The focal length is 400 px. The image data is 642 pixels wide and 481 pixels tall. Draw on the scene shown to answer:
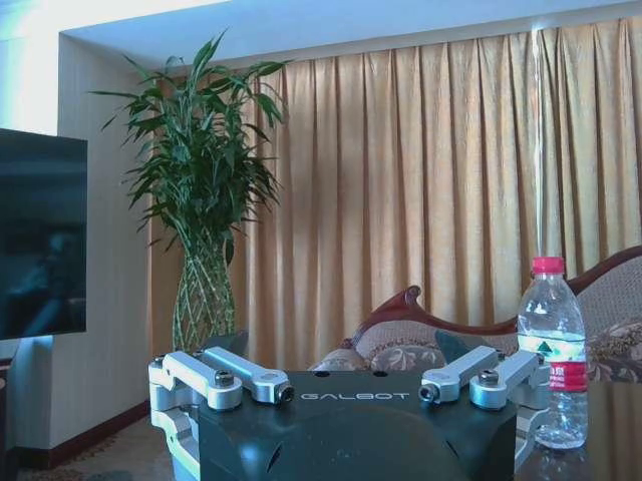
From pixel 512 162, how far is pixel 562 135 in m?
0.312

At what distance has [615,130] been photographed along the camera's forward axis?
2180 millimetres

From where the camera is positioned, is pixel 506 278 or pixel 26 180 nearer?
pixel 26 180

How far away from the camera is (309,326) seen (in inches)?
99.13

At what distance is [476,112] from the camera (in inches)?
91.21

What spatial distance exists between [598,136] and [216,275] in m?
2.229

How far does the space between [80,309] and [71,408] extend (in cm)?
62.9

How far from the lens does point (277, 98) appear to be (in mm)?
2583

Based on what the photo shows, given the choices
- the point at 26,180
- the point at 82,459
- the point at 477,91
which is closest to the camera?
the point at 26,180

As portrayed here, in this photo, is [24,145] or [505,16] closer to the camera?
[24,145]

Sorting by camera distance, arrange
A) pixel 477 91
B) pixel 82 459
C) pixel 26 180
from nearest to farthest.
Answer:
pixel 26 180 → pixel 82 459 → pixel 477 91

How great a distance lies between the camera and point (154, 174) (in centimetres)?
189.7

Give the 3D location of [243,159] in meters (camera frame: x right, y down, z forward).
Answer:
(-0.389, -0.421, 1.944)

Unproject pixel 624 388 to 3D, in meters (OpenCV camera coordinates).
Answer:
(0.466, 0.221, 0.605)

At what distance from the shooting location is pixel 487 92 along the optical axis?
7.577 feet

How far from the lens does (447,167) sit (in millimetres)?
2328

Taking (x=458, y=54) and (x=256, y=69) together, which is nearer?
(x=256, y=69)

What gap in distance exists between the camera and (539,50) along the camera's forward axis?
2252mm

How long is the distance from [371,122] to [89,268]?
1870 mm

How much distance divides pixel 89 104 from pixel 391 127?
1775mm

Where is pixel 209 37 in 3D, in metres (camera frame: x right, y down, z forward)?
(-0.618, -1.135, 2.145)

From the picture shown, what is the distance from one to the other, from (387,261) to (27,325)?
1839 millimetres

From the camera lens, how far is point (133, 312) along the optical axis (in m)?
2.562
